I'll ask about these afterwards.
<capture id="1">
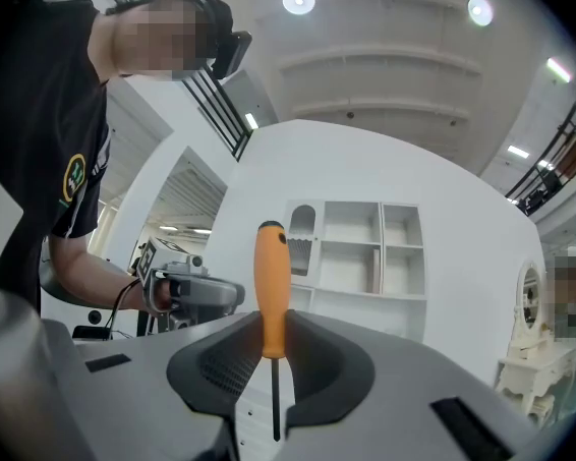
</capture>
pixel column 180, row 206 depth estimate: 10.5ft
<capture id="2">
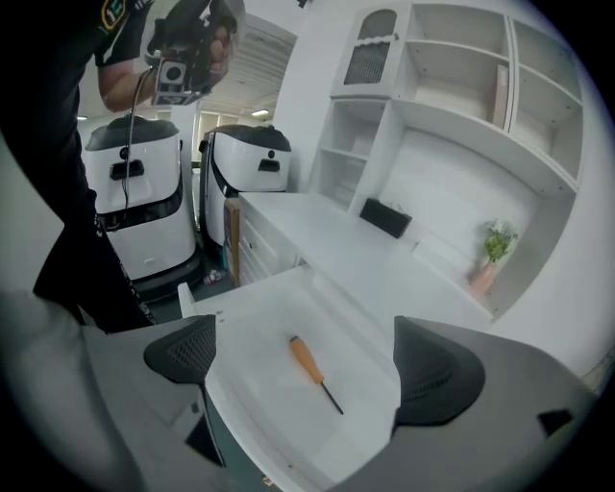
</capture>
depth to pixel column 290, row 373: 0.7ft
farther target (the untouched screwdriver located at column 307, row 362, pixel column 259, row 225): pixel column 259, row 225
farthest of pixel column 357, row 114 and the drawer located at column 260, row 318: pixel column 357, row 114
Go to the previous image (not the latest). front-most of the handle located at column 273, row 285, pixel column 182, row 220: the handle located at column 273, row 285
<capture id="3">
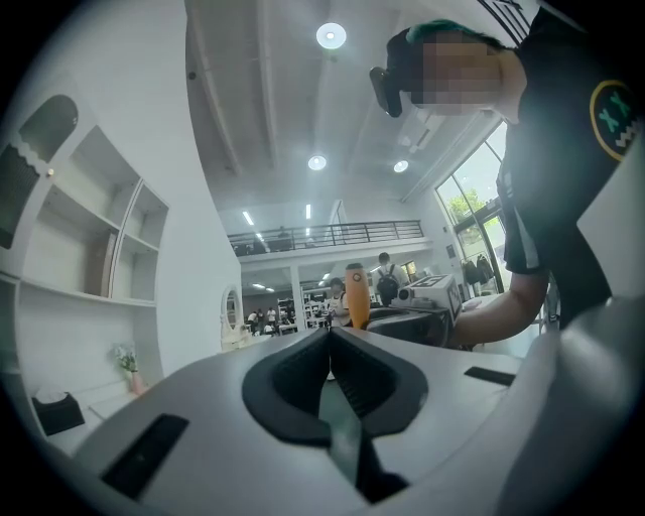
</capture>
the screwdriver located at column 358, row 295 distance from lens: 0.5ft
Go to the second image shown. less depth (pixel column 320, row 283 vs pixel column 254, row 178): pixel column 320, row 283
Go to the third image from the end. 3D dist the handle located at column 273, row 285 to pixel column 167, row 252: 0.7ft
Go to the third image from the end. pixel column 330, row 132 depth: 6.4ft
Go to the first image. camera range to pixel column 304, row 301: 3.8ft
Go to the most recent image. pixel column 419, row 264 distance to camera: 21.3ft
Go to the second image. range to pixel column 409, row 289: 1.0ft
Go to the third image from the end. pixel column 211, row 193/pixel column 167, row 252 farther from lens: pixel column 211, row 193
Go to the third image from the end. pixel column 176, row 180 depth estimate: 7.6ft
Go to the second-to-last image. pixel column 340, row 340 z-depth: 0.9ft
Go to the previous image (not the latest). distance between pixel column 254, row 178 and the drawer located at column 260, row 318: 2.7ft
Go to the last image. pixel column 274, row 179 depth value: 17.0ft
